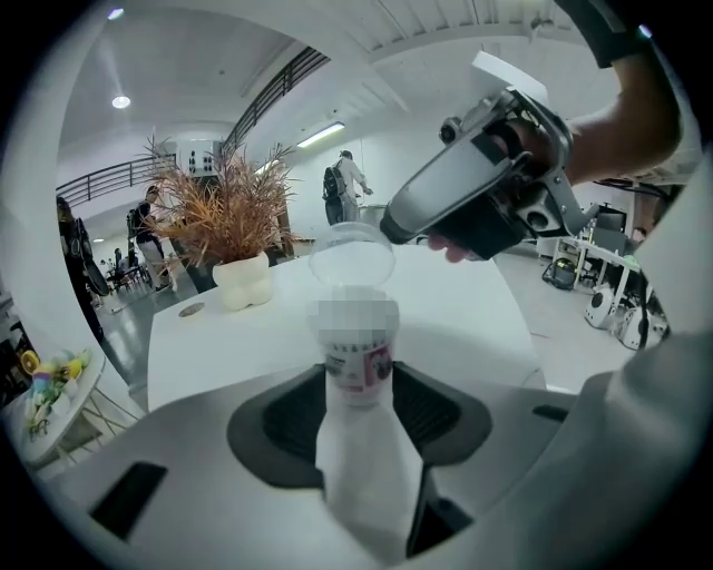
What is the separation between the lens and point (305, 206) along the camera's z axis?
154.53 inches

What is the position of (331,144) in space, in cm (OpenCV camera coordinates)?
(-55.4, -297.7, 291.1)

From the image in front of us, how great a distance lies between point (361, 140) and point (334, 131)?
2.392 feet

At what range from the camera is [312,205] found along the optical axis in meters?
3.808

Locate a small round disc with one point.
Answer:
(191,310)

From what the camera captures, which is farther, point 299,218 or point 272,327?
point 299,218

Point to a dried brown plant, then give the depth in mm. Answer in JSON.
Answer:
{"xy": [228, 217], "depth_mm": 181}

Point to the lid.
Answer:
(350,257)

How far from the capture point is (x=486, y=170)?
0.205 ft

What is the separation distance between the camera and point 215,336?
18.9 cm

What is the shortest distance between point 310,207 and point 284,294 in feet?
13.746

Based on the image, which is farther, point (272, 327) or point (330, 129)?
point (330, 129)

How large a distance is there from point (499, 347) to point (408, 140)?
3.278 m

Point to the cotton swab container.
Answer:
[360, 362]

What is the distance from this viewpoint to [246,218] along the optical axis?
202 millimetres

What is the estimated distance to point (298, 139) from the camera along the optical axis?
2.901 meters

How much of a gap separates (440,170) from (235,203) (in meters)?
0.240

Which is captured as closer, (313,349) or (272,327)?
(313,349)

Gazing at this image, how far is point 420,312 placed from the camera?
0.224 m

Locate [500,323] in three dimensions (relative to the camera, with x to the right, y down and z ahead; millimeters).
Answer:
(188, 51, 179)

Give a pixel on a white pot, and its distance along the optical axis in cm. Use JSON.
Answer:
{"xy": [245, 281], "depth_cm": 24.0}

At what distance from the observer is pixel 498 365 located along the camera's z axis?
124 millimetres
